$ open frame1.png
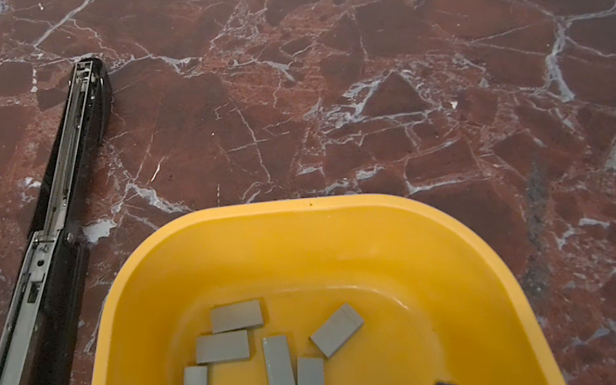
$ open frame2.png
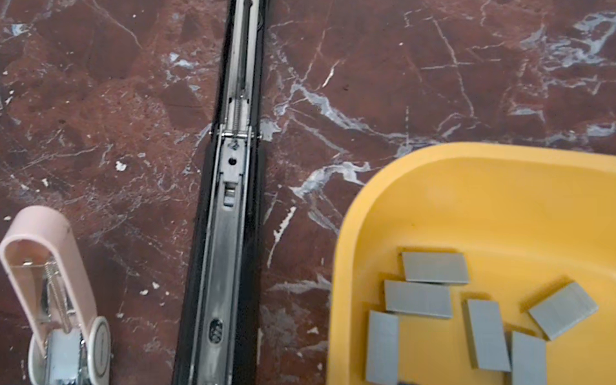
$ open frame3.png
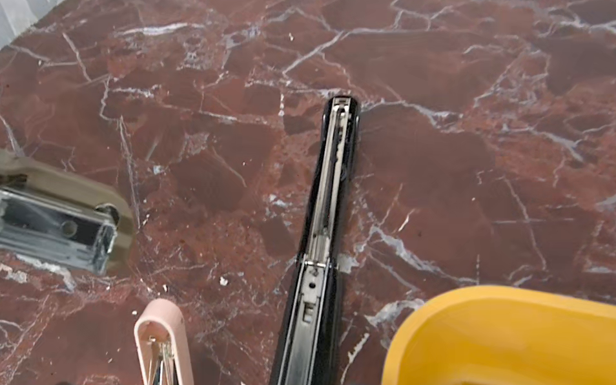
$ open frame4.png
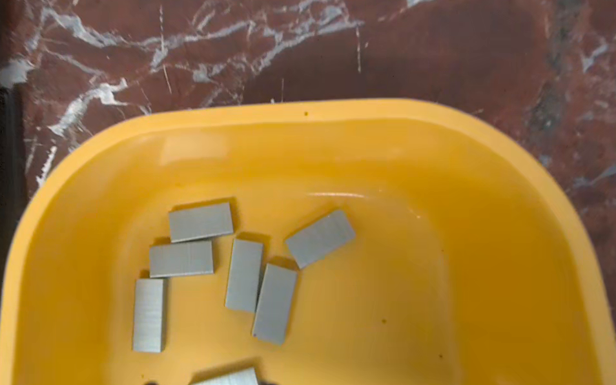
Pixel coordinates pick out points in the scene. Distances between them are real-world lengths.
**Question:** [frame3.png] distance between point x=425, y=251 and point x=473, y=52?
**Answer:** 20.0 centimetres

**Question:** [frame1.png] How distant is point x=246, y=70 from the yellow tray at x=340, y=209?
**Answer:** 17.6 centimetres

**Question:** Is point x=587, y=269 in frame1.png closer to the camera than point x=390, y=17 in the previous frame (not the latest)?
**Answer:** yes

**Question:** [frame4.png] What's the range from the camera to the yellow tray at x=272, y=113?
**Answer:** 13.3 centimetres

